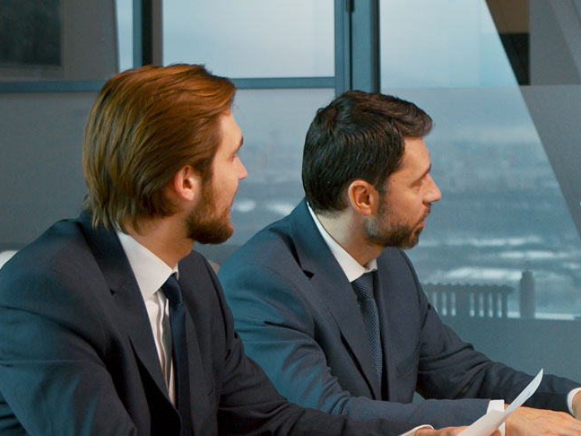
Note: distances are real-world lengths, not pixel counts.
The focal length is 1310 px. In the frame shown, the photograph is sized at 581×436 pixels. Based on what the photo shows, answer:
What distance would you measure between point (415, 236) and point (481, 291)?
1710 mm

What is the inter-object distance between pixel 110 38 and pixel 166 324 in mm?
2701

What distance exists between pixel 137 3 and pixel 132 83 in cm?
270

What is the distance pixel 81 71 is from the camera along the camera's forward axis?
4329 mm

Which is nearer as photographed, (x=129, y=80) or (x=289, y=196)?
(x=129, y=80)

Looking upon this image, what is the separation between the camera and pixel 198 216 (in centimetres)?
170

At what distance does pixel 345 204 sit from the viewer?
220 cm

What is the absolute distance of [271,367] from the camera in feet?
6.70

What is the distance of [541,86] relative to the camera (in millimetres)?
3774

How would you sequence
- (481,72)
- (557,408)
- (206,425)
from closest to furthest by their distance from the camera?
(206,425)
(557,408)
(481,72)

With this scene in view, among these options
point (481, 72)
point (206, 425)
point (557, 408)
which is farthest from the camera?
point (481, 72)

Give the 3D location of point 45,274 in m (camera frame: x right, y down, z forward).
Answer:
(-0.27, 0.06, 1.50)

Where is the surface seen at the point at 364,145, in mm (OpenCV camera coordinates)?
(124, -121, 2202)

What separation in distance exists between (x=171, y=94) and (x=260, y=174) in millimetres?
2478

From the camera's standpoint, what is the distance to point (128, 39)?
14.0 feet

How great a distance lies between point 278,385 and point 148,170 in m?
0.54

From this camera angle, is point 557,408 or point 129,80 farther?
point 557,408

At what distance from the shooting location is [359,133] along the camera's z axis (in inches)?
87.0

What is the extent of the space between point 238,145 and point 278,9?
8.00ft

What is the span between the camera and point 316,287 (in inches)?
83.0

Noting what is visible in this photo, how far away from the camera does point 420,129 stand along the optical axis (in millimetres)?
2253

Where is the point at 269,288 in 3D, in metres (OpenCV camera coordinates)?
(-0.03, 0.11, 2.05)

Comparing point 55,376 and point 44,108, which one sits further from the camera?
point 44,108
